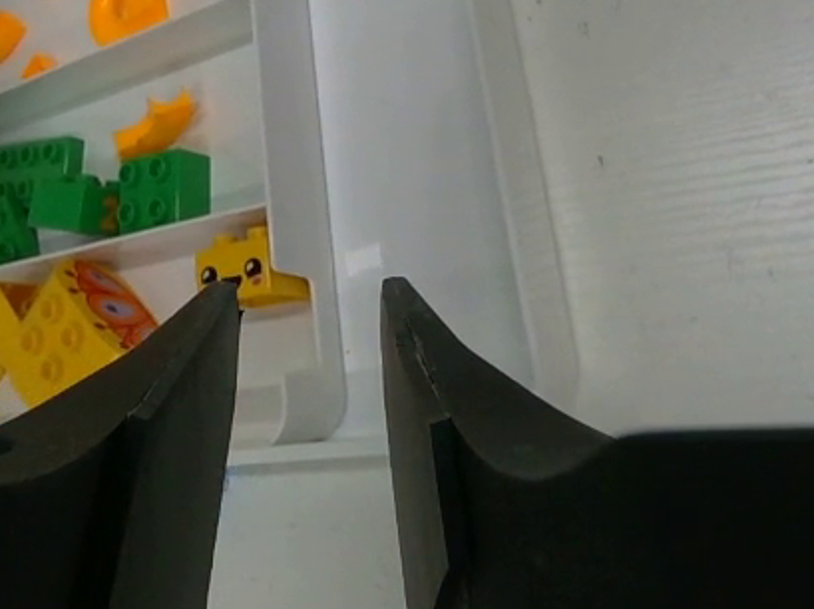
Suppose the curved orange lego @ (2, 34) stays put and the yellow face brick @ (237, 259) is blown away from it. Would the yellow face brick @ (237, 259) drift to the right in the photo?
yes

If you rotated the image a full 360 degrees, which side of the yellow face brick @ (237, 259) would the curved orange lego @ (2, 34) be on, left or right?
left

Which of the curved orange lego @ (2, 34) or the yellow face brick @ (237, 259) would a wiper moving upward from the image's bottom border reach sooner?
the yellow face brick

